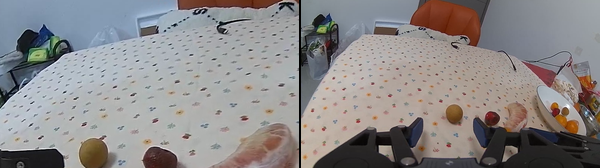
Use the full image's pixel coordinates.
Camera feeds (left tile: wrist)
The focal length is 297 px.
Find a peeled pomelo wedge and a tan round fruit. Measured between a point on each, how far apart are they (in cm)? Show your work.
Peeled pomelo wedge: at (251, 160), depth ~ 19.5 cm
Tan round fruit: at (93, 153), depth ~ 24.7 cm
Gap across the image ~ 12.0 cm
Depth gap = 24.7 - 19.5 = 5.2 cm
Distance = sqrt(gap across the image**2 + depth gap**2) = sqrt(12.0**2 + 5.2**2) = 13.1 cm
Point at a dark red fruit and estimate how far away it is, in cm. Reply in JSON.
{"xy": [159, 161], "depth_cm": 21.9}
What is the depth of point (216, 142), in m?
0.25
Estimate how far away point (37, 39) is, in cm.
182.1
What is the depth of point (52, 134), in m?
0.33
